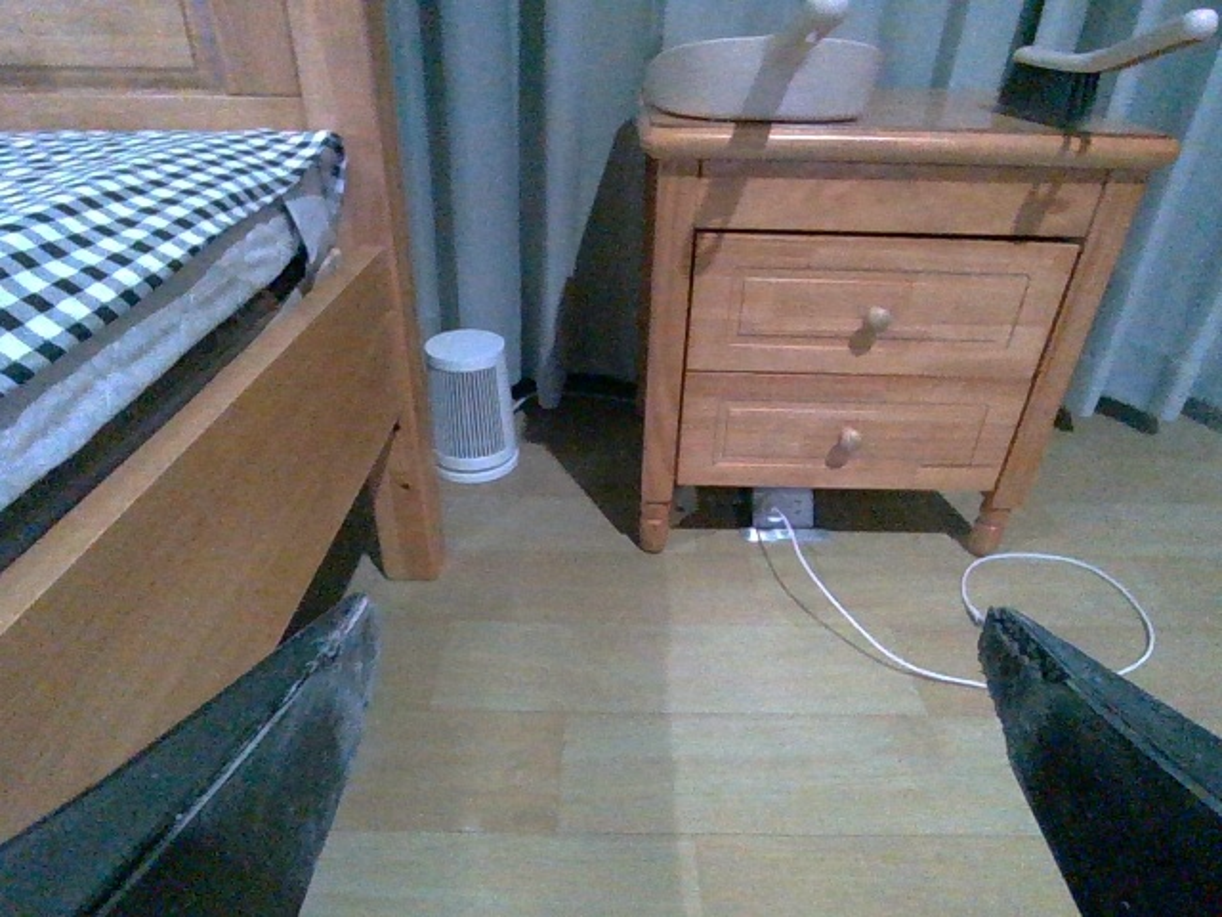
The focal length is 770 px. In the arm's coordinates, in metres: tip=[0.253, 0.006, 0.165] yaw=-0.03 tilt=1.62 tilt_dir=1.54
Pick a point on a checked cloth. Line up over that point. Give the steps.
Checked cloth: pixel (104, 211)
Going straight down, the gripper lands: below the picture
Offset right in the picture ≈ -0.281 m
Offset up in the picture ≈ 0.347 m
Picture right, in the arm's axes = (cos(yaw), sin(yaw)) = (cos(-0.03), sin(-0.03)) = (1.000, -0.030)
Picture up, in the arm's axes = (-sin(yaw), cos(yaw)) = (0.030, 1.000)
Move = offset right * picture right + offset up * picture up = -0.281 * (1.000, -0.030) + 0.347 * (0.030, 1.000) = (-0.271, 0.355) m
New position = tip + move = (0.253, 0.006) + (-0.271, 0.355) = (-0.018, 0.361) m
Distance to move = sqrt((-0.271)^2 + 0.355^2) = 0.447 m
Already lined up (within 0.02 m)? 0.447 >= 0.02, so no
